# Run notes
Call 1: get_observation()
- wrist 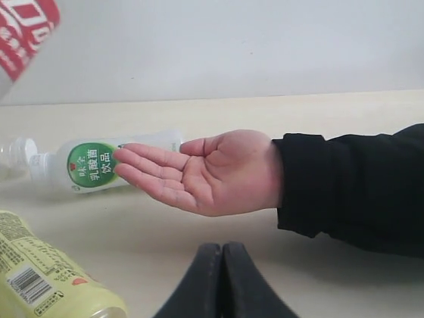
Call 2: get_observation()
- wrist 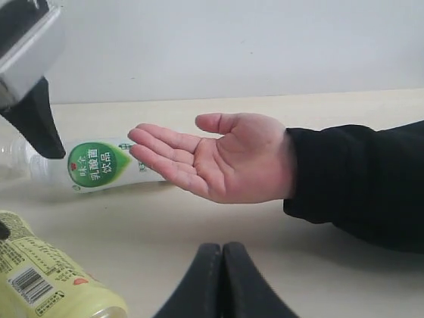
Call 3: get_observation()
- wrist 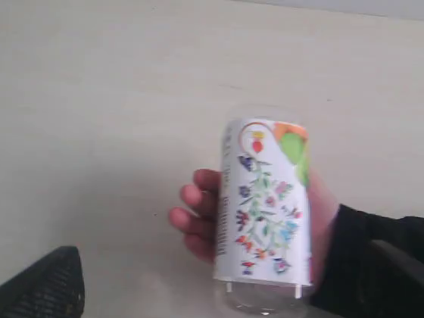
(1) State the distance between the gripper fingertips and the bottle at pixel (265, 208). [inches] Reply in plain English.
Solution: Distance from the fingertips to the bottle at pixel (265, 208): 4.0 inches.
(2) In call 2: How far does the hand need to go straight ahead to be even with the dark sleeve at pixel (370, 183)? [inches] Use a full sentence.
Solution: Along where the gripper points, the separation between its tips and the dark sleeve at pixel (370, 183) is 6.5 inches.
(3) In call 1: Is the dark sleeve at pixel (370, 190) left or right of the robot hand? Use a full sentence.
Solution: To bring the tool in line with the dark sleeve at pixel (370, 190), nudge it right.
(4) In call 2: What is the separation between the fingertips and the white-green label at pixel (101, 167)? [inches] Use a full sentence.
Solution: The straight-line distance between the gripper tips and the white-green label at pixel (101, 167) is 12.8 inches.
